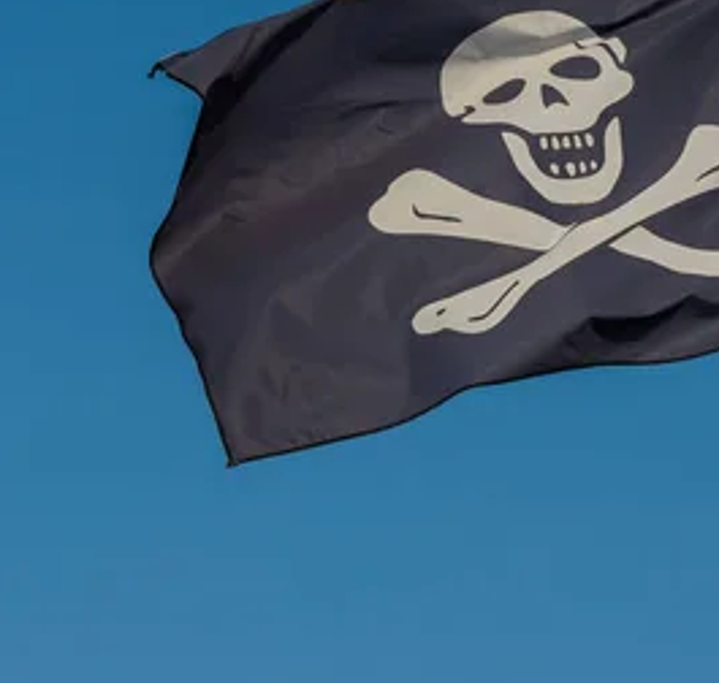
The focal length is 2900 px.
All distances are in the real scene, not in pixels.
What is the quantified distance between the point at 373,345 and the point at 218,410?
35.2 inches

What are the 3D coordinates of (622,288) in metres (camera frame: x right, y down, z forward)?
(1.36, -0.27, 14.96)

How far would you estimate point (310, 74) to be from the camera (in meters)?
16.1

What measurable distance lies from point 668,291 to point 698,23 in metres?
1.94

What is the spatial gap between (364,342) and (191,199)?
137 cm

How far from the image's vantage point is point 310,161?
15.9 meters

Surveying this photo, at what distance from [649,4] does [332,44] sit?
1771 mm

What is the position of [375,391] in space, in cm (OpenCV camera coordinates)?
(9, 26, 1517)

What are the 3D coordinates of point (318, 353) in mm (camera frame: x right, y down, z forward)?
(-215, 65, 15296)

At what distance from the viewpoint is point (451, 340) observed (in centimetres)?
1510

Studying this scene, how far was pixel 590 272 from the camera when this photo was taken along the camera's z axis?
1508cm

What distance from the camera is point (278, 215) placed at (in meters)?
15.8

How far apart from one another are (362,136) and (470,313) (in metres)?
1.40

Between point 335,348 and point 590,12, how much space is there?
2.50m

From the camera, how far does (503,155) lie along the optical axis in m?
15.8

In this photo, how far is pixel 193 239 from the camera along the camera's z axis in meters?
15.7

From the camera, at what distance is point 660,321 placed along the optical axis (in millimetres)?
14904

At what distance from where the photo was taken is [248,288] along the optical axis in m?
15.6
